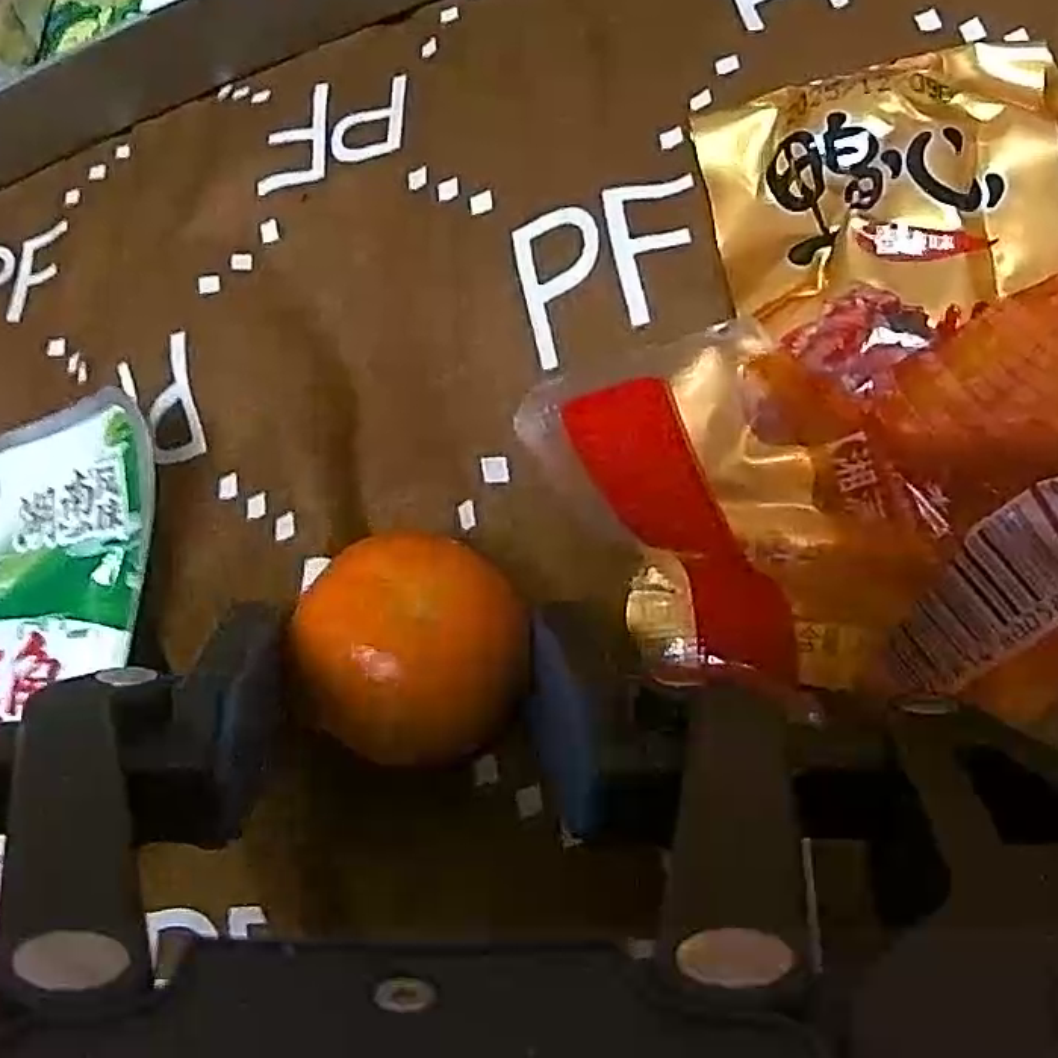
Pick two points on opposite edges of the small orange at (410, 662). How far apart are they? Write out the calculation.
Real span: about 2.9 cm
Endpoints: (410, 532), (410, 769)
Apparent span = 769 - 532 = 237 px
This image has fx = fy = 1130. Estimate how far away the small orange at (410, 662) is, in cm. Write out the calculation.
Distance from the camera = focal length * real span / apparent span = 1130 * 2.9 / 237 = 13.8 cm
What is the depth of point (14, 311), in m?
0.25
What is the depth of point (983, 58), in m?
0.16
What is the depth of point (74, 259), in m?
0.25
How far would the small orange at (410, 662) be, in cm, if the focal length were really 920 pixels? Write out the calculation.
Distance from the camera = focal length * real span / apparent span = 920 * 2.9 / 237 = 11.3 cm
